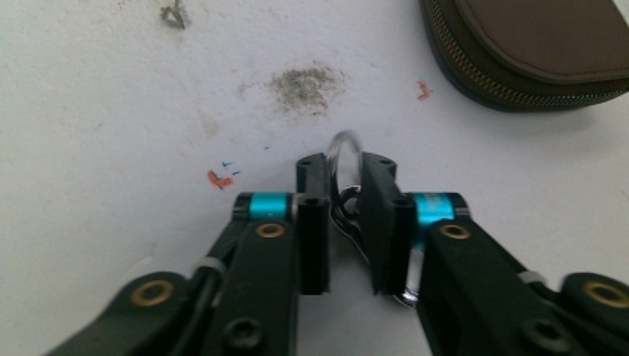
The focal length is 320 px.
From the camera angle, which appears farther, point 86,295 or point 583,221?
point 583,221

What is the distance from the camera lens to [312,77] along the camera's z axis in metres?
0.14

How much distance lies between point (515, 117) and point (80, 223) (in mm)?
185

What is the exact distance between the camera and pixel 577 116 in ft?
0.54

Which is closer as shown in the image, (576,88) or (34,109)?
(34,109)

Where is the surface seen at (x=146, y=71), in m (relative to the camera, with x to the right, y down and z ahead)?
(-0.068, -0.043, 0.129)

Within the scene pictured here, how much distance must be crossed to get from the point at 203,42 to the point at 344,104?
0.07m

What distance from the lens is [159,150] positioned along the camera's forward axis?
0.12 m

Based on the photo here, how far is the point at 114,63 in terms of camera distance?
0.419 ft

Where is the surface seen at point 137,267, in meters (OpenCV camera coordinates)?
(-0.056, 0.028, 0.100)

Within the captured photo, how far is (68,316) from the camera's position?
9.2 cm

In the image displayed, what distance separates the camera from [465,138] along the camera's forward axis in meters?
0.14

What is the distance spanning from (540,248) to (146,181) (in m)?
0.15

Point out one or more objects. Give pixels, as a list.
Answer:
- small silver metal key ring (344,149)

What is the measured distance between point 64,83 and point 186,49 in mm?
47

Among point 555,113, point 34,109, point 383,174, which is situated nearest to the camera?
point 383,174

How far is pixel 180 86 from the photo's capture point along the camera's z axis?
0.422 feet

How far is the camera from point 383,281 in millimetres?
80
